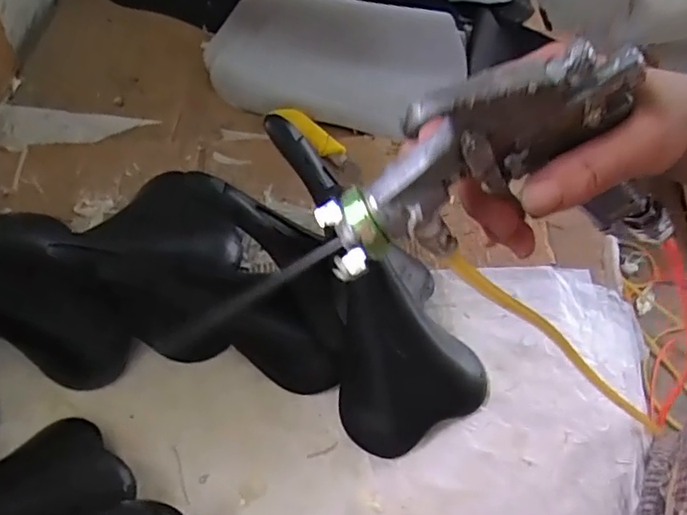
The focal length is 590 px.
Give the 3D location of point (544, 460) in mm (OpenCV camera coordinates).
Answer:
(195, 197, 564)

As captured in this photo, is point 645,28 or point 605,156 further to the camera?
point 645,28

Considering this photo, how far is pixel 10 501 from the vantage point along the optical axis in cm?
47.0

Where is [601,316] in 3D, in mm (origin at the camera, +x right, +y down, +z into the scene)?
(300, 69, 671)

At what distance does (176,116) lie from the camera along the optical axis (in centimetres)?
80.4

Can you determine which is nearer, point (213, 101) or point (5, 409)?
point (5, 409)

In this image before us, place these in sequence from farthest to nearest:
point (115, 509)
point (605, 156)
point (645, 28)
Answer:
point (645, 28), point (115, 509), point (605, 156)

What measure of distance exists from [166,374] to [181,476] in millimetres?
103

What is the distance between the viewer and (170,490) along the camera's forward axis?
1.785 ft

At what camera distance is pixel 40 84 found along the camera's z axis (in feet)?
2.77

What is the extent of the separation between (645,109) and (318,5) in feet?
2.34

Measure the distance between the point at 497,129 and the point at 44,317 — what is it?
0.49 m

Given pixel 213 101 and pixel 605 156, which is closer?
pixel 605 156

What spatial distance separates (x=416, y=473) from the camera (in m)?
0.56

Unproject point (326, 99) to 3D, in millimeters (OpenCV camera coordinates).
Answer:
(-24, -234, 876)

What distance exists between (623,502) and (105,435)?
1.627 ft

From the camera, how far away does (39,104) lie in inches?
32.56

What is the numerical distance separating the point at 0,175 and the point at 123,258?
0.939 feet

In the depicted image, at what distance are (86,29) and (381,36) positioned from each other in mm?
450

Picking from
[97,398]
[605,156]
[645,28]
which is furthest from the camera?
[645,28]

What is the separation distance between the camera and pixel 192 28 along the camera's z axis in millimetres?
903

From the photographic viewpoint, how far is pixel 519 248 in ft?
0.91

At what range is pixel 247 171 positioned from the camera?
76.1 cm
